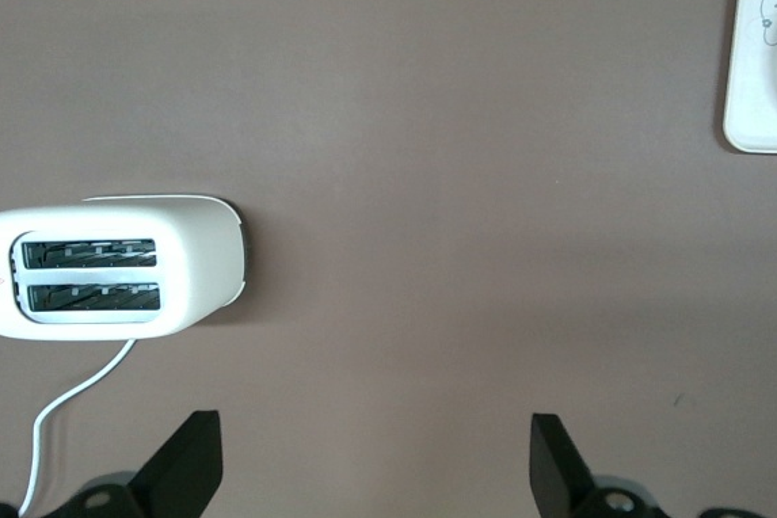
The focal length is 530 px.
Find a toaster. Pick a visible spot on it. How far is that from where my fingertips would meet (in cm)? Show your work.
Where the fingertips would meet: pixel (375, 444), depth: about 16.4 cm
Toaster: pixel (107, 275), depth: about 53.3 cm
Ahead = object depth - fingertip depth = 53.3 - 16.4 = 36.9 cm
Right of the fingertips: about -29.7 cm
Down from the fingertips: about -3.1 cm
Total distance = sqrt(ahead^2 + right^2 + down^2) = sqrt(36.9^2 + (-29.7)^2 + (-3.1)^2) = 47.5 cm
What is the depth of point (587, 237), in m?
0.631
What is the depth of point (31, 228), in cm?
50.2
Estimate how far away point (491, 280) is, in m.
0.640
